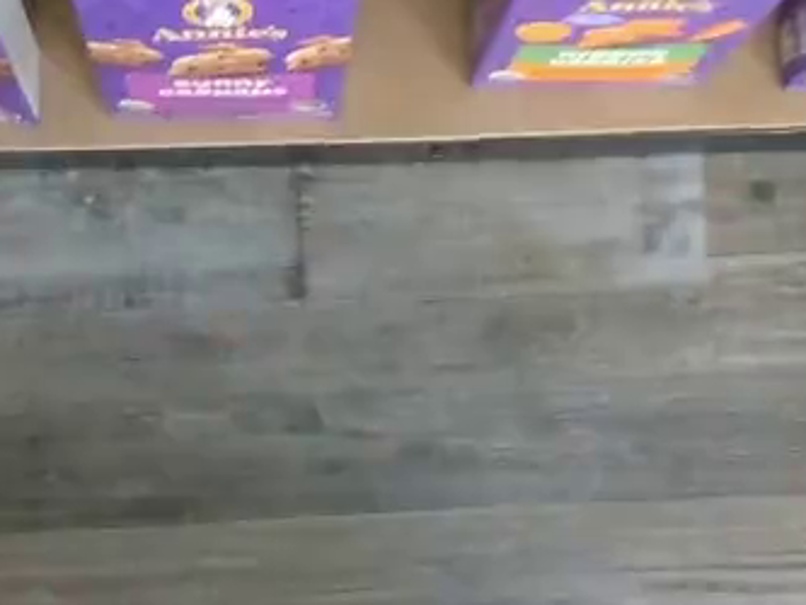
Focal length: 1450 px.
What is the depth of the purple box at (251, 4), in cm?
70.2
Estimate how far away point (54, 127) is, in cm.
88.2
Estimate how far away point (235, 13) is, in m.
0.717
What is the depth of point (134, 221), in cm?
94.9
